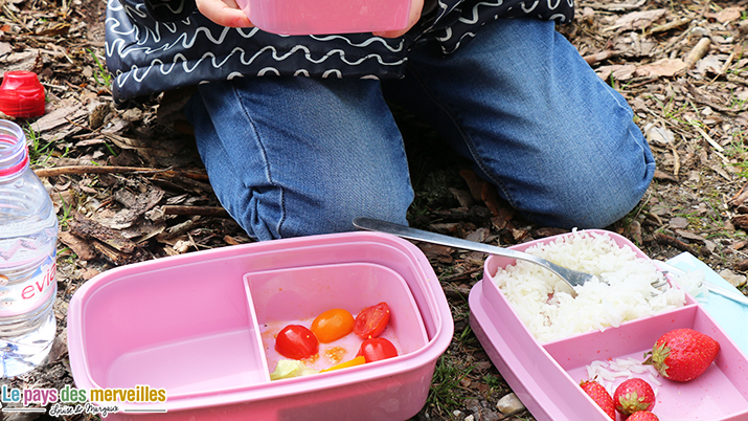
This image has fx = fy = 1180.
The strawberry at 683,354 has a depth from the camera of six hundred sixty-nine millimetres.
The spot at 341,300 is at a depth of seven hundred twenty-four millimetres.
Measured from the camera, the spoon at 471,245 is seven hundred twenty-two millimetres away.
